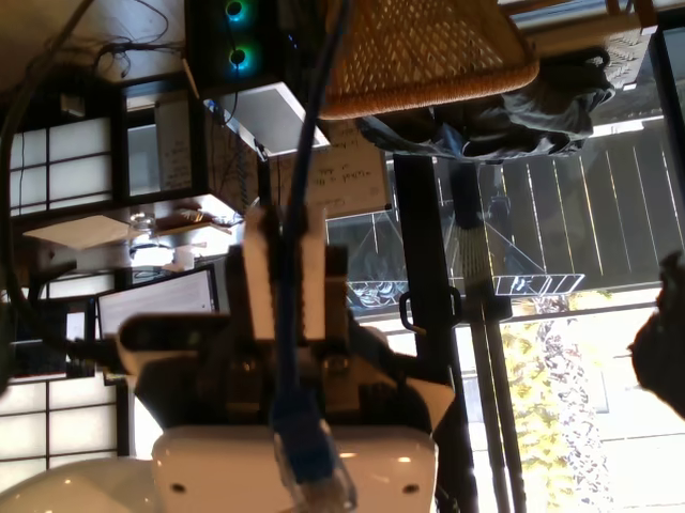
Q: Of the surface at x=597, y=145 and the surface at x=440, y=329, which one is farther from the camera?
A: surface at x=597, y=145
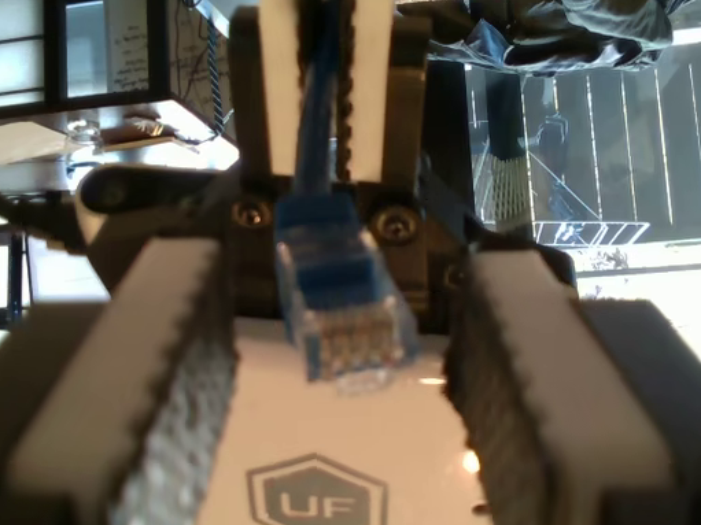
Q: Of the surface at x=457, y=84 and the surface at x=129, y=99, which one is farther from the camera?
A: surface at x=457, y=84
